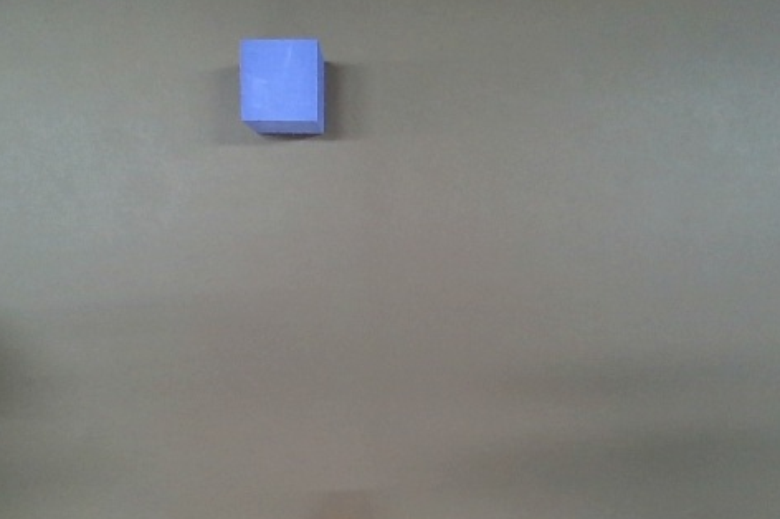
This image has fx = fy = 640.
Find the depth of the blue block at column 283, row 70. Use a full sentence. The camera is separated from the blue block at column 283, row 70 by 484 millimeters.
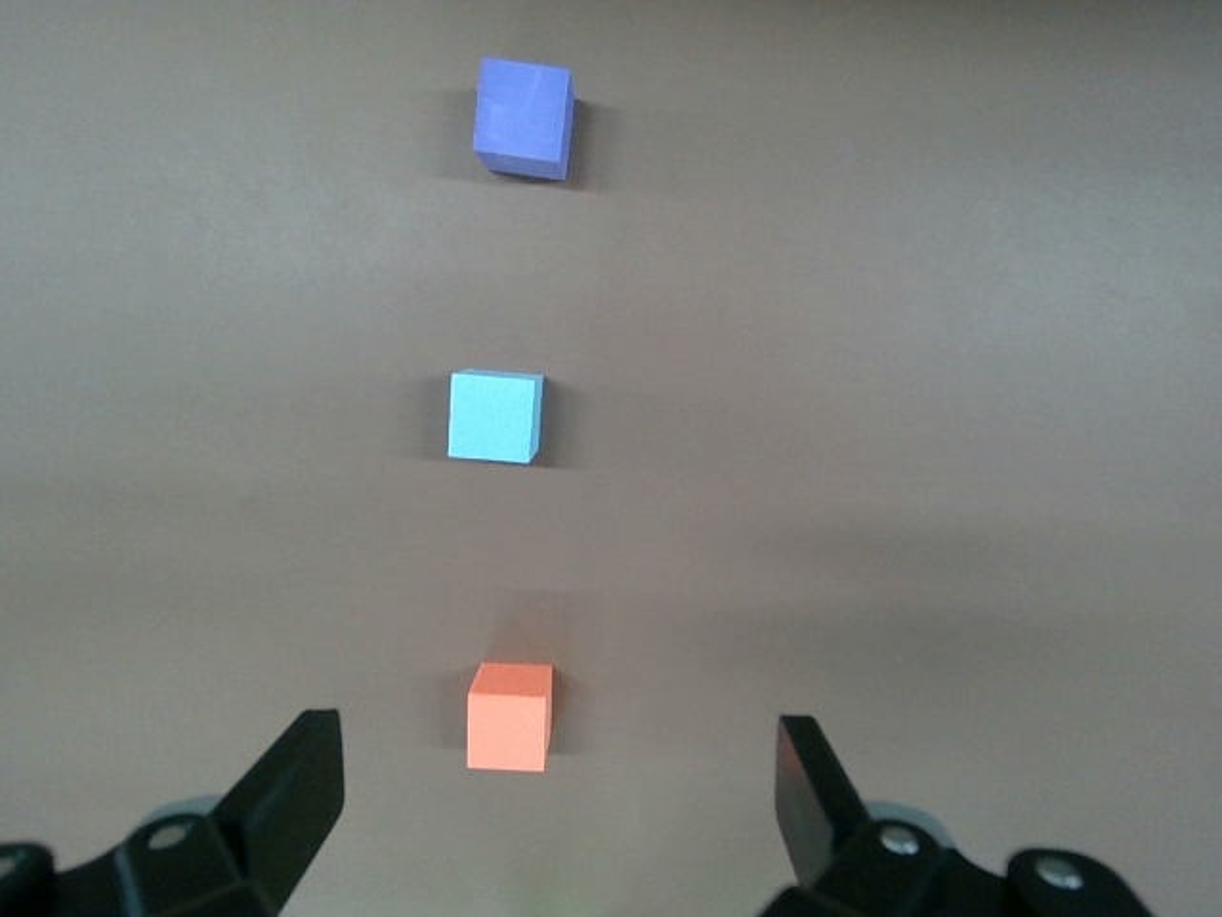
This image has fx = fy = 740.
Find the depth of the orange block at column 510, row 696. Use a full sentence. The camera is separated from the orange block at column 510, row 696 by 571 millimeters.
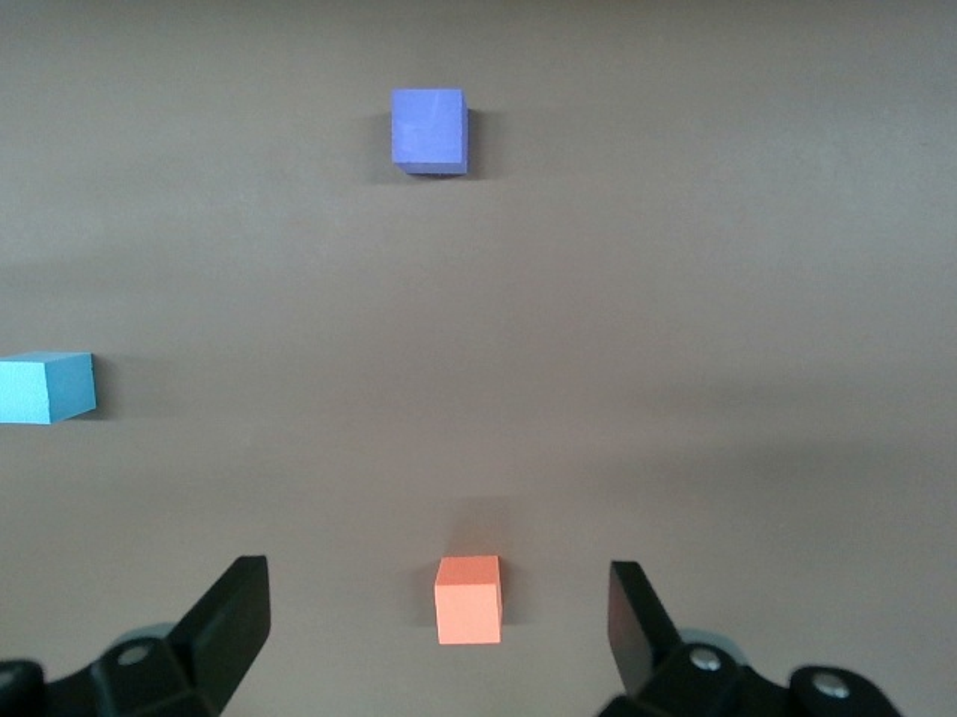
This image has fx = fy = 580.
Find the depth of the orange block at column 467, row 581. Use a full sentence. The camera is separated from the orange block at column 467, row 581 by 570 millimeters.
